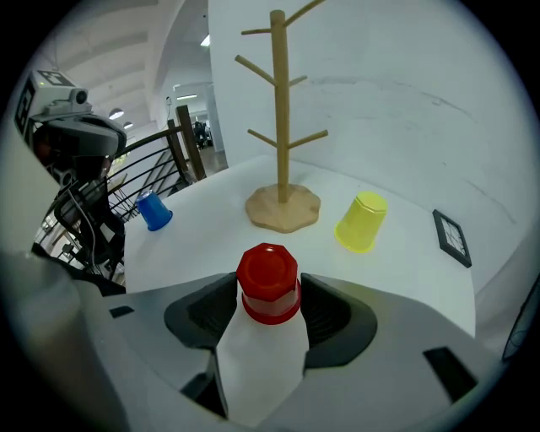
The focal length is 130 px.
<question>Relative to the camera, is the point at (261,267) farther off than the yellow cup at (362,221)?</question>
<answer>no</answer>
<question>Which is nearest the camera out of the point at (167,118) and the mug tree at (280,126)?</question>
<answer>the mug tree at (280,126)</answer>
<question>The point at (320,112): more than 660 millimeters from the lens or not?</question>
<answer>no</answer>
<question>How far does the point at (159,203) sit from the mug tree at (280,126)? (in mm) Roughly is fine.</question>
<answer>302 millimeters</answer>
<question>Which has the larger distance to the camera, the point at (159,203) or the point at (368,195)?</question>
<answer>the point at (159,203)</answer>
